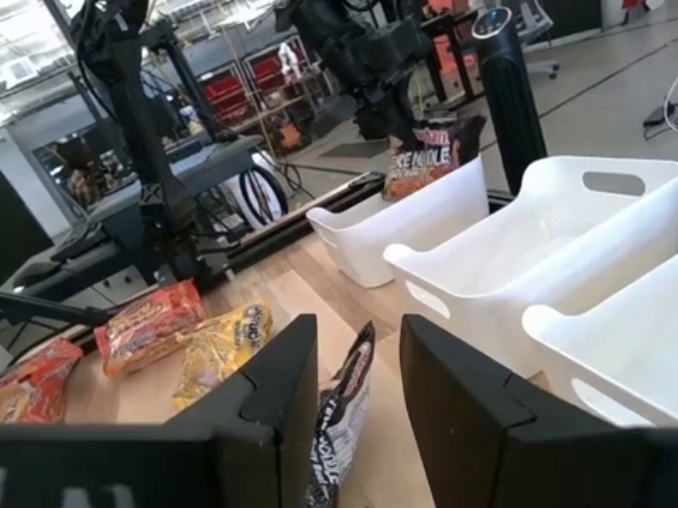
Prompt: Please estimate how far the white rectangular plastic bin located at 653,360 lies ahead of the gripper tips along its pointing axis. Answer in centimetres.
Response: ~14.2 centimetres

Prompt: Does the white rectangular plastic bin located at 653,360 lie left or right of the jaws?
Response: right

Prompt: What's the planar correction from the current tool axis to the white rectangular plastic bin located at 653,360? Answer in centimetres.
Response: right 19.6 centimetres and down 10.1 centimetres

